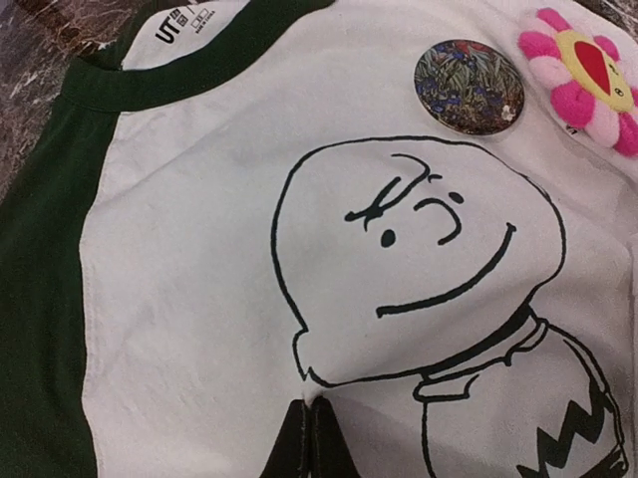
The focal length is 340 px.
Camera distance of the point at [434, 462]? Its depth is about 3.8 in.
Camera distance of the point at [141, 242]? Its depth is about 5.2 in.
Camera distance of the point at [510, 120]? Its depth is about 4.1 in.
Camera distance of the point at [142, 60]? Its depth is about 6.0 in.
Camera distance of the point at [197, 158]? Its depth is about 5.3 in.
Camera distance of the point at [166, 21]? Its depth is about 5.3 in.
